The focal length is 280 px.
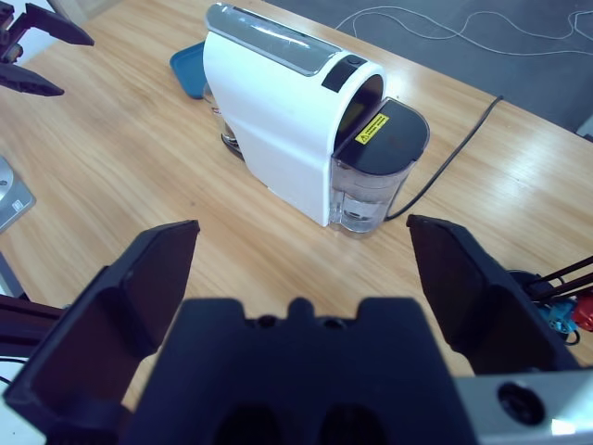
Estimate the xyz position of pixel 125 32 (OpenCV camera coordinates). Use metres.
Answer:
(-0.460, -0.523, 0.696)

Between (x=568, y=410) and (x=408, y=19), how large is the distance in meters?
2.461

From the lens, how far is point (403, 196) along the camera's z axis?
446mm

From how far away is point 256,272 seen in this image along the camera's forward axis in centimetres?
41.0

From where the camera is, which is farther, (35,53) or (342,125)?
(35,53)

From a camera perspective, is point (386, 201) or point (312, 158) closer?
point (312, 158)

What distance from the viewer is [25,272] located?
0.435 meters

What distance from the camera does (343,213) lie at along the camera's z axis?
0.370 m

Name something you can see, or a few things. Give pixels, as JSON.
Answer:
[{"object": "black cable", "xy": [445, 166]}]

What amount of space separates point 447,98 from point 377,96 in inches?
12.40

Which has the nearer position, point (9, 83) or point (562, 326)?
point (562, 326)

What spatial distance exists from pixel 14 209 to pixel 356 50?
741 mm

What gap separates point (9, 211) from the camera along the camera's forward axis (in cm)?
47.7

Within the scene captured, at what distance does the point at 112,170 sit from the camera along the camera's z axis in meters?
0.510

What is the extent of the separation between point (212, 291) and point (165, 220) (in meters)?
0.155

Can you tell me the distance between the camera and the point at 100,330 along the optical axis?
0.070m

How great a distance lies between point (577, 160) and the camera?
449 mm

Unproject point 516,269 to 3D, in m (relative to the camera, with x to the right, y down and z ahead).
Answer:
(0.300, 0.048, 0.385)
